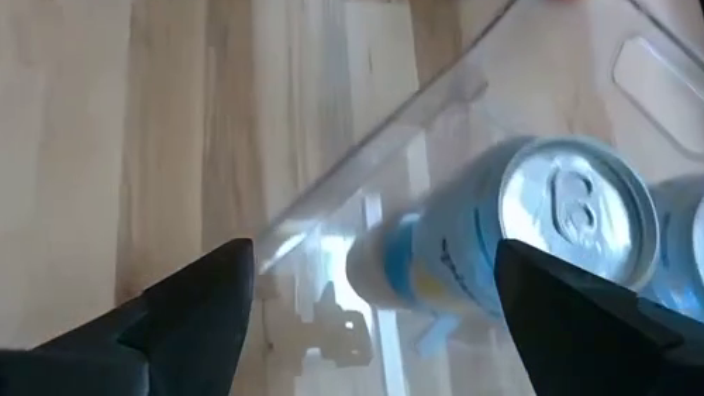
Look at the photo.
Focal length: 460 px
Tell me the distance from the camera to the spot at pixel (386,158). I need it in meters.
It's 0.274 m away.
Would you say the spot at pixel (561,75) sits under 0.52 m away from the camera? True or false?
true
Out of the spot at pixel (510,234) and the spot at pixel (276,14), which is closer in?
Looks like the spot at pixel (510,234).
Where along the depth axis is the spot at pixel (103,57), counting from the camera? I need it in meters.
Roughly 0.255 m from the viewpoint.
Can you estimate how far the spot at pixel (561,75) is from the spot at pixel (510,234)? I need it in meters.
Estimated: 0.217 m.
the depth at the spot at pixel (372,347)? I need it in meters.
0.249 m.
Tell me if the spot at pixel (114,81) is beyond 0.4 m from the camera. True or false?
false
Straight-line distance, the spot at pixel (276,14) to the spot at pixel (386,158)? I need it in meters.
It comes to 0.115 m.
